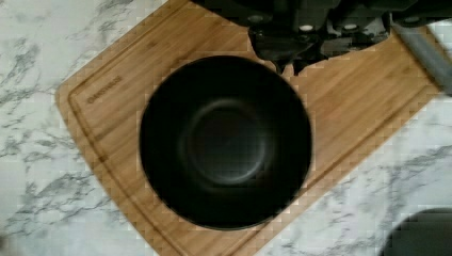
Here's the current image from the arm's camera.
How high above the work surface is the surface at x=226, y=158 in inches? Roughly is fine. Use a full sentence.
Relative to the work surface, the height of the surface at x=226, y=158 is 1in.
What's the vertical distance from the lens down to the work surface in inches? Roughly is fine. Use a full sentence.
The lens's height over the work surface is 16in.
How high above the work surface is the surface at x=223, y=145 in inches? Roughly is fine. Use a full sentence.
Relative to the work surface, the height of the surface at x=223, y=145 is 1in.
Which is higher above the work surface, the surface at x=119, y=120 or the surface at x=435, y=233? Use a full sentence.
Of the surface at x=119, y=120 and the surface at x=435, y=233, the surface at x=435, y=233 is higher.
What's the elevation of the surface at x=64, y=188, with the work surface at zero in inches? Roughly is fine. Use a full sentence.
Relative to the work surface, the height of the surface at x=64, y=188 is 0in.
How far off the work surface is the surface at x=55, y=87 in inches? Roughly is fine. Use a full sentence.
Relative to the work surface, the height of the surface at x=55, y=87 is 0in.
